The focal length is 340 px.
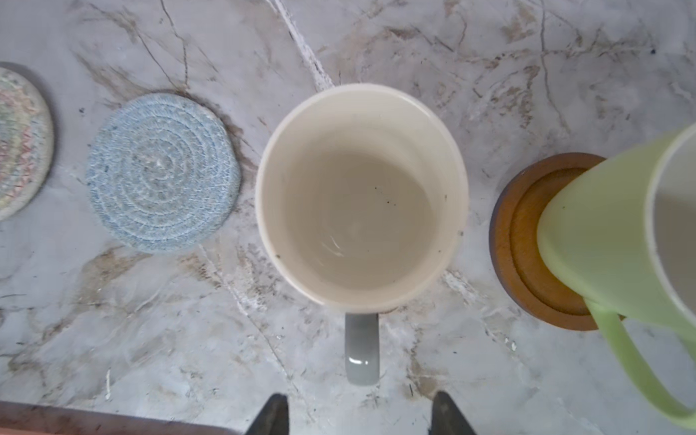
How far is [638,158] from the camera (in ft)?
0.440

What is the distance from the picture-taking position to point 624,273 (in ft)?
0.438

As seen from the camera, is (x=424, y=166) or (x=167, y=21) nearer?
(x=424, y=166)

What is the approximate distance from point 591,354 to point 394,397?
0.443 ft

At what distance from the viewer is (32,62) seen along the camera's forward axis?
10.17 inches

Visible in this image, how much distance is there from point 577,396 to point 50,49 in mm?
439

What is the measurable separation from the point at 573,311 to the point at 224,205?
0.242m

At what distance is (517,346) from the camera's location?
0.223m

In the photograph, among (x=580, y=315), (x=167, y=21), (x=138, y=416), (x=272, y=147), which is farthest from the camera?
(x=167, y=21)

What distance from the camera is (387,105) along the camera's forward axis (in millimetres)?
136

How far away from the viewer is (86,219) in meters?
0.247

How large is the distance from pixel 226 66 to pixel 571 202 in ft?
0.786

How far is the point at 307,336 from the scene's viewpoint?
23.2 centimetres

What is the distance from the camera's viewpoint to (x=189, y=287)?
0.782 feet

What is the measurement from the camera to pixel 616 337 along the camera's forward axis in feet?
0.590

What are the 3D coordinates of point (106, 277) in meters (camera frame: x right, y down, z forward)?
(-0.168, 0.039, 0.242)

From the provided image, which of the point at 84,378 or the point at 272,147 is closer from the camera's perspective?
the point at 272,147

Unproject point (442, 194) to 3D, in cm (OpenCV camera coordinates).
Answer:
(4.1, -0.9, 14.2)

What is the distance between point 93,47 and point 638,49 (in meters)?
0.398

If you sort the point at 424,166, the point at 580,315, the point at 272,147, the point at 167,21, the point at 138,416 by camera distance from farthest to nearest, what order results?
the point at 167,21 > the point at 138,416 > the point at 580,315 > the point at 424,166 > the point at 272,147

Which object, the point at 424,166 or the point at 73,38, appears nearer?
the point at 424,166

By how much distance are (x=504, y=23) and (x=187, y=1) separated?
0.235 meters

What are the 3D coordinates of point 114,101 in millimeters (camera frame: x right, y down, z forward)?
(-169, -79, 253)
